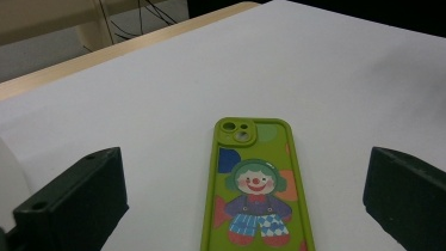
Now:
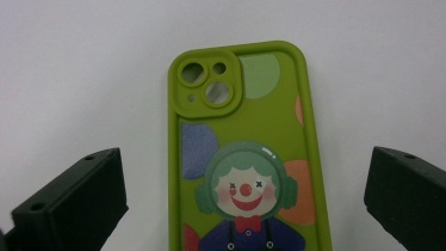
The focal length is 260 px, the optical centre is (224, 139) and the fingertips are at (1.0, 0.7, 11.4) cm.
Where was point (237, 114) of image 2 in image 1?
[253, 147]
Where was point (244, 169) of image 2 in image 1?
[255, 171]
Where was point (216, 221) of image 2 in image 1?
[236, 195]
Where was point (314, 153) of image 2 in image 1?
[296, 167]
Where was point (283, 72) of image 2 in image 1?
[278, 132]
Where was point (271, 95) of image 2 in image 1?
[272, 141]
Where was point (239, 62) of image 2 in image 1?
[255, 125]
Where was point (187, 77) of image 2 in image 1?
[226, 128]
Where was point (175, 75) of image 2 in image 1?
[219, 126]
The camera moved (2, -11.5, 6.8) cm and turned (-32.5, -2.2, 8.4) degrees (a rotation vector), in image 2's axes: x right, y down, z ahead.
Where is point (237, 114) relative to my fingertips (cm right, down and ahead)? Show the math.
Same point in image 1: (253, 147)
Lens distortion: small
Corrected for the turn = (253, 147) rotated by (32.5, 2.2, -8.4) degrees = (258, -22)
Shift in y = -22 - 114 = -136 px
Pixels from centre = -22 - 139 = -161 px
Depth = (focal length * move down - pixels from centre * move ahead) / shift = (260 * (-11.5) - (-161) * 6.8) / (-136) = (-2990 - (-1094.8)) / (-136) = -1895.2 / (-136) = 13.9 cm
Right of the camera = (x - centre x) * depth / focal length = (237 - 224) * 13.9 / 260 = 0.7 cm
Down from the camera = (y - centre y) * depth / focal length = (114 - 139) * 13.9 / 260 = -1.3 cm
From the fingertips = (right, down, depth) - fingertips = (0.7, -1.3, 13.9) - (1.0, 0.7, 11.4) = (-0.3, -2.0, 2.5) cm
Between the fingers? no
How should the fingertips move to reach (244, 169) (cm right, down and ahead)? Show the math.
Same point in image 1: (255, 171)
Lens distortion: small
Corrected for the turn = (255, 171) rotated by (32.5, 2.2, -8.4) degrees = (262, 9)
Shift in y = 9 - 169 = -160 px
Pixels from centre = 9 - 139 = -130 px
Depth = (focal length * move down - pixels from centre * move ahead) / shift = (260 * (-11.5) - (-130) * 6.8) / (-160) = (-2990 - (-884)) / (-160) = -2106 / (-160) = 13.2 cm
Right of the camera = (x - centre x) * depth / focal length = (244 - 224) * 13.2 / 260 = 1.0 cm
Down from the camera = (y - centre y) * depth / focal length = (169 - 139) * 13.2 / 260 = 1.5 cm
From the fingertips = (right, down, depth) - fingertips = (1.0, 1.5, 13.2) - (1.0, 0.7, 11.4) = (0.0, 0.8, 1.8) cm
Between the fingers? no
